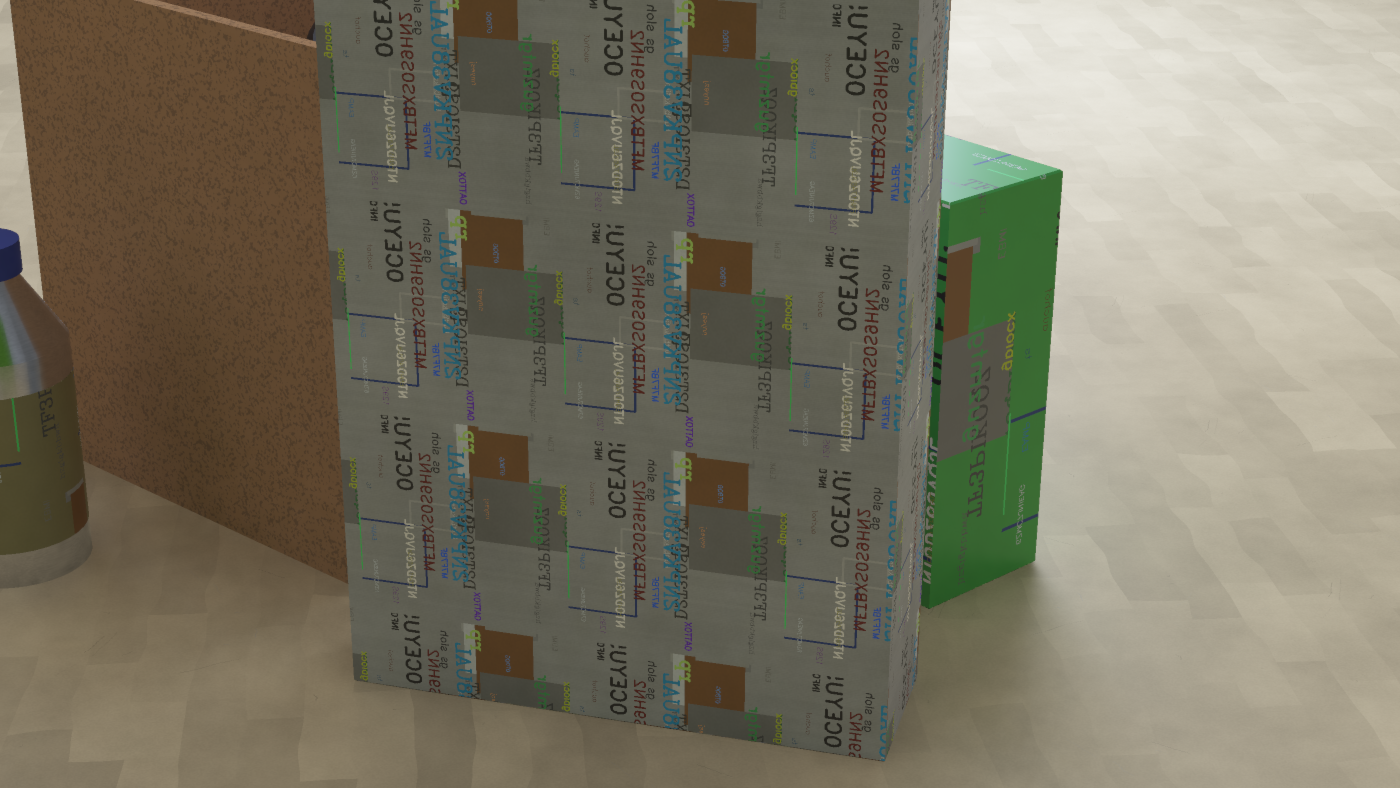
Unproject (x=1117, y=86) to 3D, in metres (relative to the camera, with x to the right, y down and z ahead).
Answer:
(0.291, -0.214, 1.615)

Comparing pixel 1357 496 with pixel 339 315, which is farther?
pixel 1357 496

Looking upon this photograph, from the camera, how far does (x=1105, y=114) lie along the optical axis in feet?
5.090

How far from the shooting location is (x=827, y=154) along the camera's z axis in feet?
2.400

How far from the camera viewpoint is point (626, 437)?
0.790m

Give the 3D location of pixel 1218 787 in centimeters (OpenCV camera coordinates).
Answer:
(17.9, 13.5, 79.9)

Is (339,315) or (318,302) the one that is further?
(318,302)

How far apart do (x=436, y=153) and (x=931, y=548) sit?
263 mm

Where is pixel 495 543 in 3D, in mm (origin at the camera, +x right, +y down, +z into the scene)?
(-72, 53, 821)

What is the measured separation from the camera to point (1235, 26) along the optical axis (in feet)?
5.815

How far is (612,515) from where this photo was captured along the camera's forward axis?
2.635 ft

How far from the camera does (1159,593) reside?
929mm

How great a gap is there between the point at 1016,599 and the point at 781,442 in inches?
7.47

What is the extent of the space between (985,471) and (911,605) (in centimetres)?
9.9

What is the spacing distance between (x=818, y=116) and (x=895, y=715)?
0.225 metres

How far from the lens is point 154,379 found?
0.979 metres

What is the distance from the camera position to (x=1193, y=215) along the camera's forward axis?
1.360m

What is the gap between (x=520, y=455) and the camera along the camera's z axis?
0.804 meters

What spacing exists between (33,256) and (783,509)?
0.646 meters

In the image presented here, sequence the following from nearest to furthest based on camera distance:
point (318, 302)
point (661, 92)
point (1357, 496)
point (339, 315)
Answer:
point (661, 92)
point (339, 315)
point (318, 302)
point (1357, 496)

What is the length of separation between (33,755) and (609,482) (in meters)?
0.224

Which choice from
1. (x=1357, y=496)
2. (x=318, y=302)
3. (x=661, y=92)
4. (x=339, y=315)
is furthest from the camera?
(x=1357, y=496)

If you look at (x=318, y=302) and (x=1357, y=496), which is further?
(x=1357, y=496)
